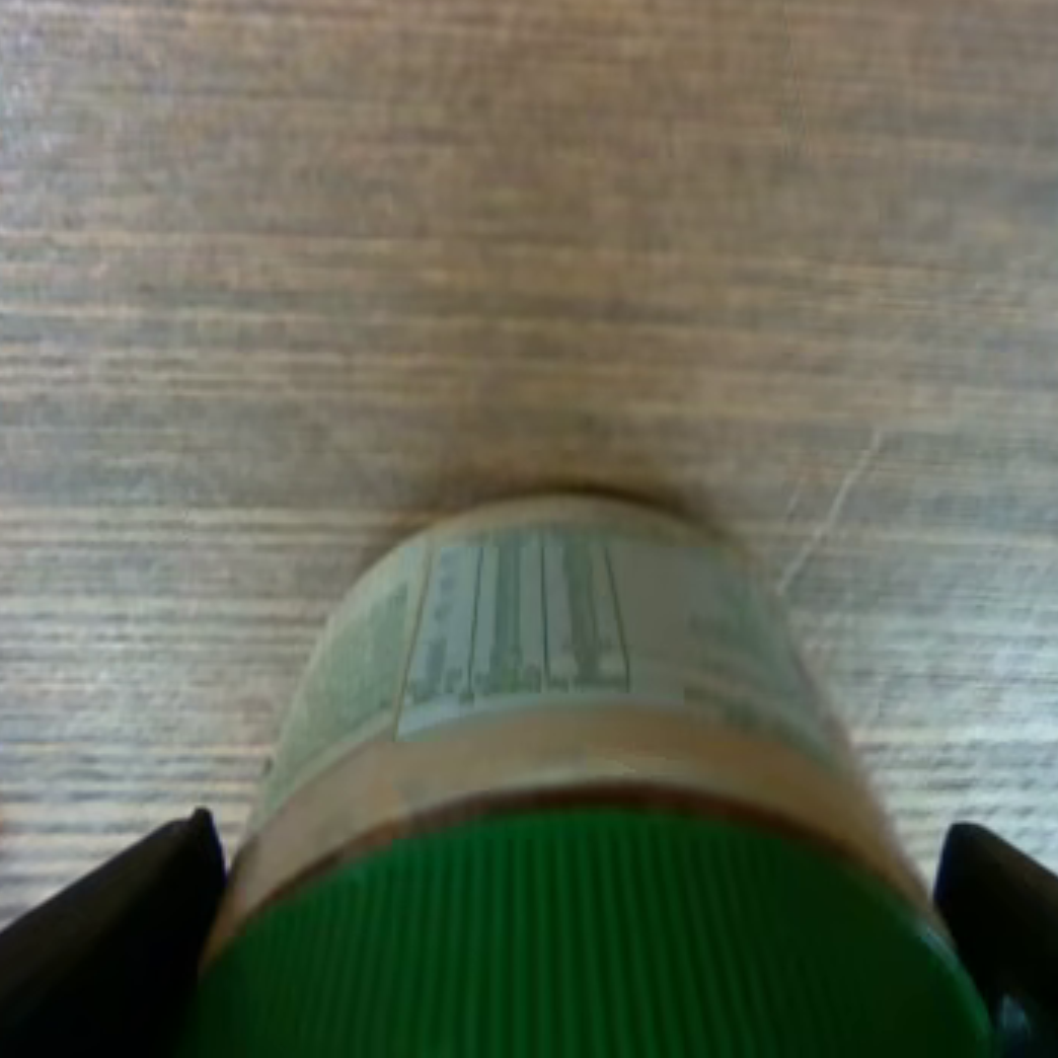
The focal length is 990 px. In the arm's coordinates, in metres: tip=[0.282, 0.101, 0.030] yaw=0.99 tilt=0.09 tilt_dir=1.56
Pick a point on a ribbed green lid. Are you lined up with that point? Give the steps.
Ribbed green lid: at (591, 931)
Going straight down, the gripper lands at: (554, 646)
Offset right in the picture ≈ -0.001 m
Offset up in the picture ≈ 0.020 m, after correcting for the viewing angle (in raw pixels, the point is below the landing spot)
Picture right, in the arm's axes = (cos(yaw), sin(yaw)) = (cos(0.99), sin(0.99)) = (0.549, 0.836)
Picture up, in the arm's axes = (-sin(yaw), cos(yaw)) = (-0.836, 0.549)
Move = offset right × picture right + offset up × picture up = -0.001 × (0.549, 0.836) + 0.020 × (-0.836, 0.549) = (-0.017, 0.010) m
Target = tip + move = (0.282, 0.101) + (-0.017, 0.010) = (0.265, 0.111) m
Distance to move = √((-0.017)² + 0.010²) = 0.01972 m
Lined up (within 0.02 m)? 0.01972 < 0.02, so yes
